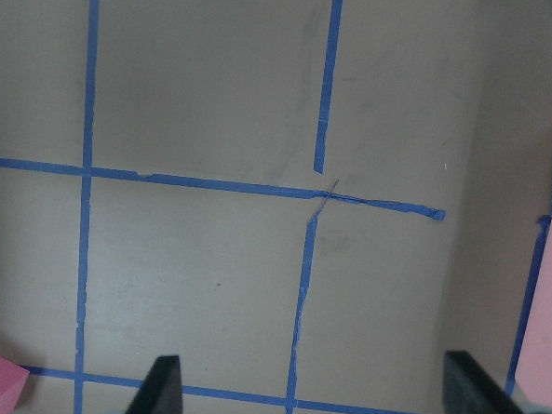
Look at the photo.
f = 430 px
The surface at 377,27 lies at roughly 42.1 cm from the camera.
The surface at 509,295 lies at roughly 45.6 cm from the camera.
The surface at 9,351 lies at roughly 50.2 cm from the camera.
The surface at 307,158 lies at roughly 44.6 cm from the camera.
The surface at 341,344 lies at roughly 47.7 cm from the camera.
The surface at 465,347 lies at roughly 46.9 cm from the camera.
